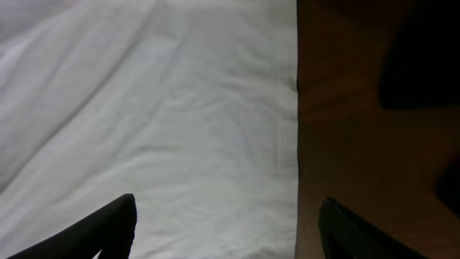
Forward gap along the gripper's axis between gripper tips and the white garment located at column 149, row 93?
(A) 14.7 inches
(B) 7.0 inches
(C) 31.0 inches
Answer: B
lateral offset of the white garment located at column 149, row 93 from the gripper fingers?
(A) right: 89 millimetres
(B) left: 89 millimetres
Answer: B
